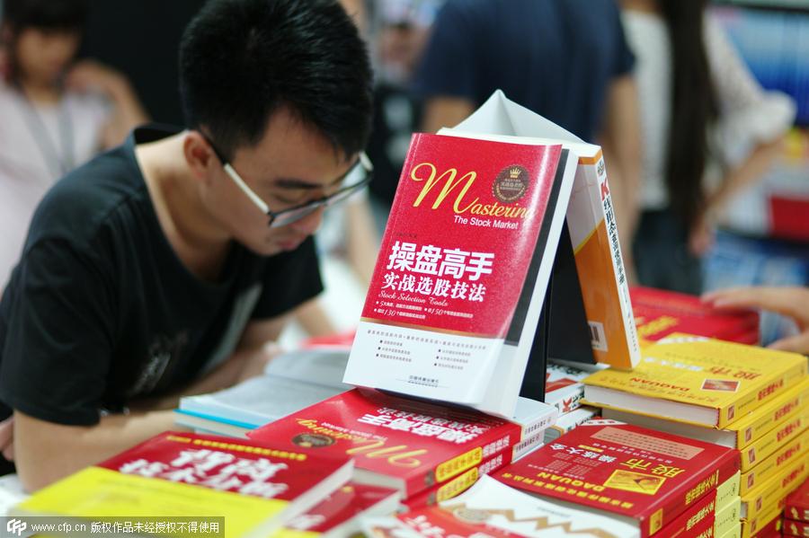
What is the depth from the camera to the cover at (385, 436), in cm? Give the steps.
Edges: (249, 436), (521, 430)
Actual size across the view ≈ 24.8 cm
Apparent size = √((521 − 249)² + (436 − 430)²) = 272 px
Focal length ≈ 790 px
Distance = focal length × actual size ÷ apparent size = 790 × 24.8 ÷ 272 = 72.0 cm
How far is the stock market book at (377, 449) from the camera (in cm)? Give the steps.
Edges: (248, 434), (526, 438)
Actual size across the view ≈ 25.3 cm
Apparent size = √((526 − 248)² + (438 − 434)²) = 278 px
Distance = focal length × actual size ÷ apparent size = 790 × 25.3 ÷ 278 = 71.9 cm
